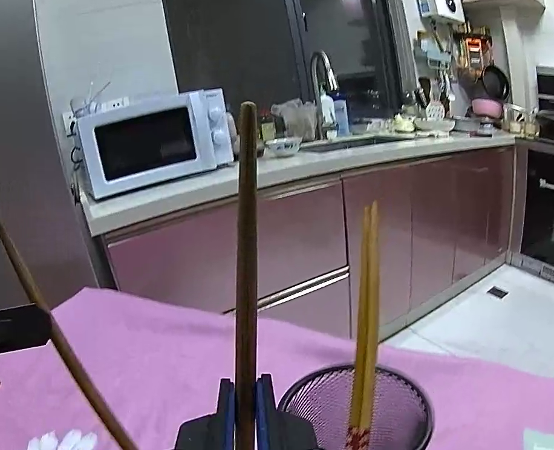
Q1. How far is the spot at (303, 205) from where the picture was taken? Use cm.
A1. ~104.6 centimeters

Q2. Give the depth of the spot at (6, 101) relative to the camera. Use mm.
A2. ~539 millimeters

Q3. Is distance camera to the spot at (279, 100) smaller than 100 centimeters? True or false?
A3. False

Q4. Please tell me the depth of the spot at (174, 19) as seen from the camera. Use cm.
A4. ~130.7 centimeters

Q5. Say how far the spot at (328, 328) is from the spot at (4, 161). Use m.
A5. ~1.057 meters

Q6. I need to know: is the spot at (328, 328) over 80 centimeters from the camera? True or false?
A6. True

